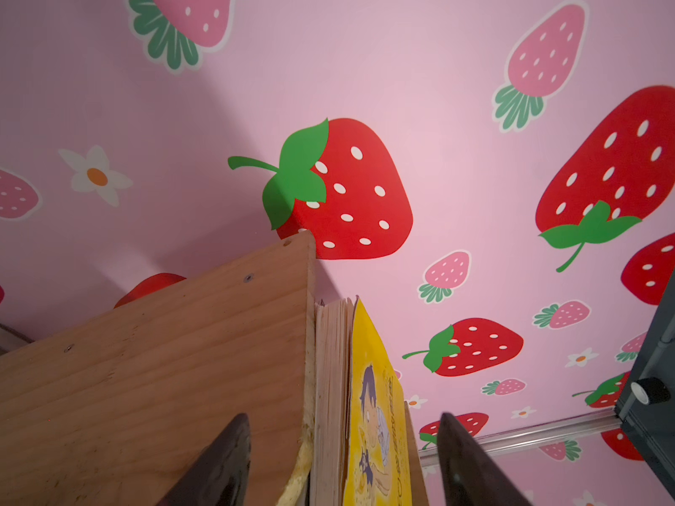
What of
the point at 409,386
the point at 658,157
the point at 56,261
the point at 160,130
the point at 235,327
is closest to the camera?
the point at 235,327

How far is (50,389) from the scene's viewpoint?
25.9 centimetres

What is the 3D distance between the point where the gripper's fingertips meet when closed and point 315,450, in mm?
70

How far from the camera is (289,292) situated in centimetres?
21.3

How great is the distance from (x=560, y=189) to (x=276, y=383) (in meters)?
0.381

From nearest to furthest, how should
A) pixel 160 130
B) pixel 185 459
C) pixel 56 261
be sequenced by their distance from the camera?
pixel 185 459 < pixel 160 130 < pixel 56 261

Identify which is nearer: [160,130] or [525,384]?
[160,130]

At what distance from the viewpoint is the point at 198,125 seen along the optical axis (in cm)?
28.4

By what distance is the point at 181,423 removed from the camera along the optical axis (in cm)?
17.3

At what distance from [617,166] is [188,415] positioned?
48.4 centimetres

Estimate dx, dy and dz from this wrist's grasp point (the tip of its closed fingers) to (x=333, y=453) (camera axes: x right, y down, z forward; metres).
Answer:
(-0.005, 0.047, 0.055)

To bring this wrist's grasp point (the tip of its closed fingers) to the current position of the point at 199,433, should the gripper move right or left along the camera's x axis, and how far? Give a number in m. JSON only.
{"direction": "left", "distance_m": 0.083}

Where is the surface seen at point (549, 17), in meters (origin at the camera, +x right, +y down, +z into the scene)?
(0.184, -0.191, 0.246)

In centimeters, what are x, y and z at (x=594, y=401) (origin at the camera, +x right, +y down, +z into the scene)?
(61.7, 33.4, 64.5)

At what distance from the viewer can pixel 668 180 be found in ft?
1.101

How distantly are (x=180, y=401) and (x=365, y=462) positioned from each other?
12.5cm

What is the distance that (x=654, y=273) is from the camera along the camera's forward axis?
42.1 cm

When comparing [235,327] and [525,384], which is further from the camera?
[525,384]

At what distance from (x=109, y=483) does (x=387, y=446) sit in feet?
0.625

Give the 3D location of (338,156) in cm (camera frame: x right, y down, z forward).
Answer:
(0.1, -9.5, 30.6)

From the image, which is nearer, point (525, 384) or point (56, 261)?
point (56, 261)

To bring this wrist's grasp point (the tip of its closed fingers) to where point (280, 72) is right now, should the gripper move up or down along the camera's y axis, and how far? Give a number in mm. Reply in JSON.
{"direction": "up", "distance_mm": 205}

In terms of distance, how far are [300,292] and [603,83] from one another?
34.9cm

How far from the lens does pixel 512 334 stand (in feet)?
1.618

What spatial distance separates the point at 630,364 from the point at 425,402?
433 mm

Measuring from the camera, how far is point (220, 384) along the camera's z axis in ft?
0.594

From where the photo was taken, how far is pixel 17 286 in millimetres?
387
